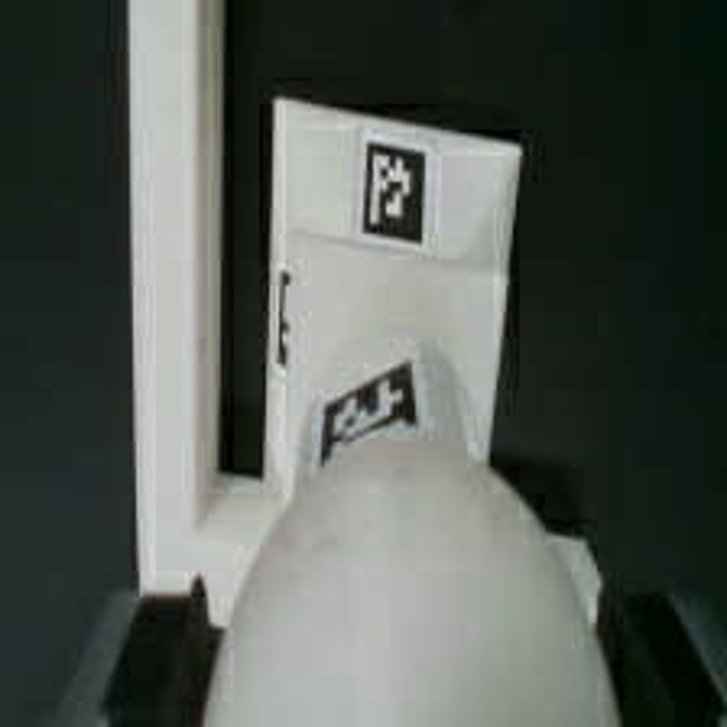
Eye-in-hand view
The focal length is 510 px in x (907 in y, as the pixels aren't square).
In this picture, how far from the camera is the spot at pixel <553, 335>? Approximately 20.0 cm.
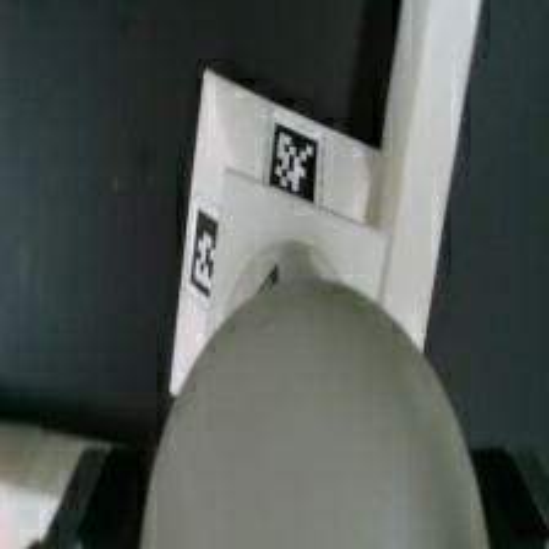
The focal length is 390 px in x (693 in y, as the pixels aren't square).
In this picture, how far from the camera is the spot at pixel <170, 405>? Approximately 19.8 cm.
